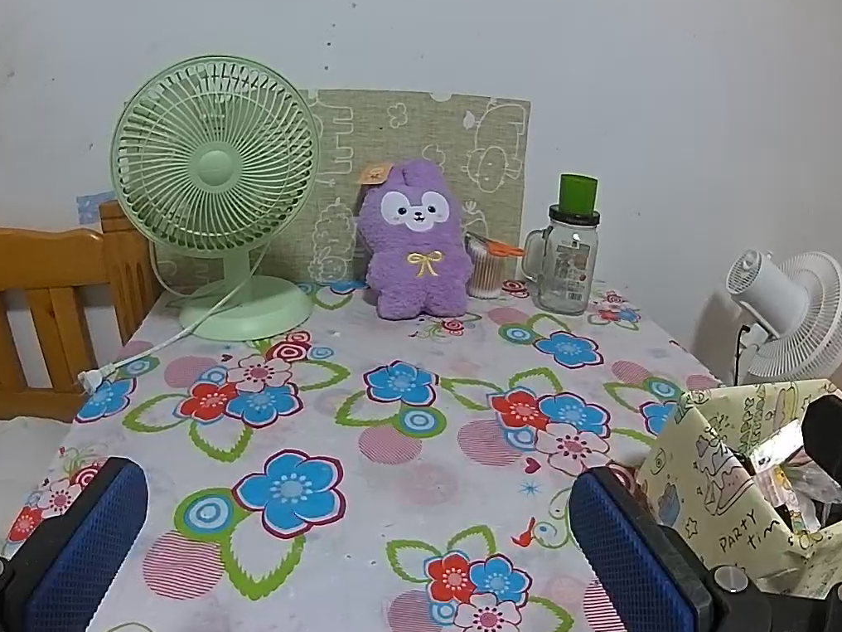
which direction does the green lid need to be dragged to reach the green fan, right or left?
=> left
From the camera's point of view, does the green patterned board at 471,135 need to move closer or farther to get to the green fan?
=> closer
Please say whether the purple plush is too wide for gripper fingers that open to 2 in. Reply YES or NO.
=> YES
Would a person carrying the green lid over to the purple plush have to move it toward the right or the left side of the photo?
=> left
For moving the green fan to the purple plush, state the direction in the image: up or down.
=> down
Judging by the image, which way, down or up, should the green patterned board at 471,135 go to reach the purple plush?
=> down
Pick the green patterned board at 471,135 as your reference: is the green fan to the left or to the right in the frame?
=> left
